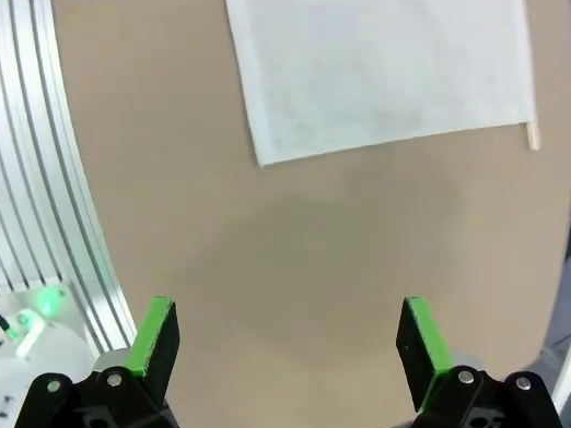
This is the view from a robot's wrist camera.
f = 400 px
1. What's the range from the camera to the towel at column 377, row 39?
342 mm
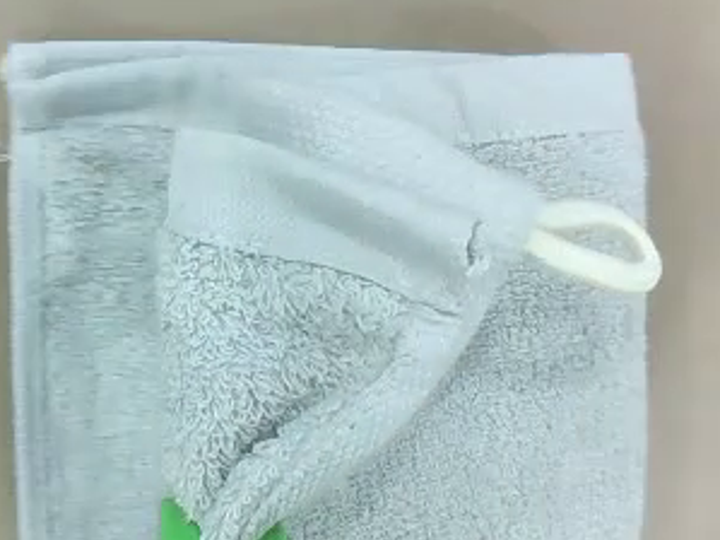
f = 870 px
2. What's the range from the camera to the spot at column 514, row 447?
202 mm
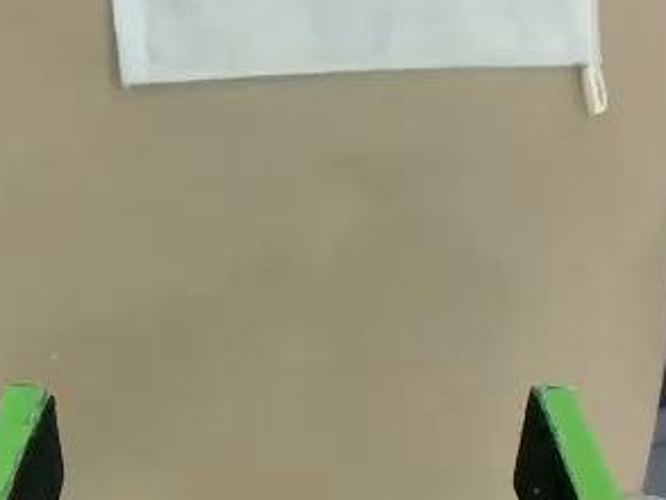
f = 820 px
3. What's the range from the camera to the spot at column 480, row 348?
601 mm
